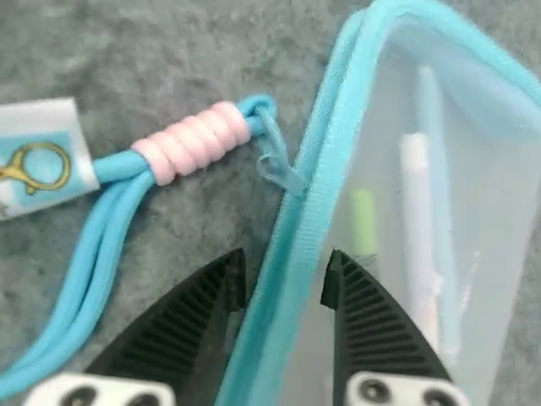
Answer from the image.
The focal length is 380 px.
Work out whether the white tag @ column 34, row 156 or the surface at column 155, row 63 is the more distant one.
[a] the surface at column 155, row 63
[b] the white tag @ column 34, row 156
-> a
